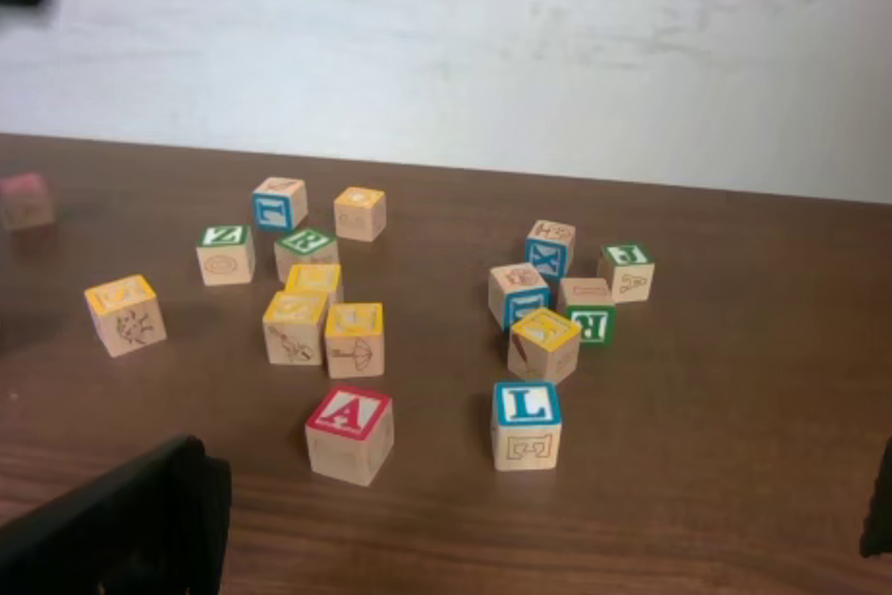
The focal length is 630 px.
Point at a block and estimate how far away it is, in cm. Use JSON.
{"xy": [352, 433], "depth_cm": 27.8}
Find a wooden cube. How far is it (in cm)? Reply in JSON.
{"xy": [124, 306], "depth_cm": 35.1}
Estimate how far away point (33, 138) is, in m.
0.622
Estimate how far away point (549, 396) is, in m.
0.306
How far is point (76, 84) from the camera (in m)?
0.603
